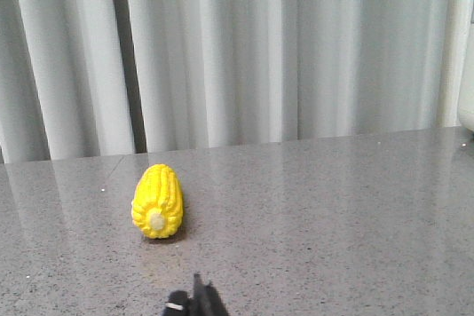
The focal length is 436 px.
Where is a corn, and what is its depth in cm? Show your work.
Pixel: (159, 201)
Endpoints: (132, 202), (183, 202)
Size in pixels = 183 - 132 = 51 px
Physical size: about 5.0 cm
Distance = focal length * physical size / size in pixels = 436 * 5.0 / 51 = 42.7 cm
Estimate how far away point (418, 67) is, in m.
0.725
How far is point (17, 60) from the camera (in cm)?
75.9
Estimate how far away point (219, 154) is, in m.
0.723
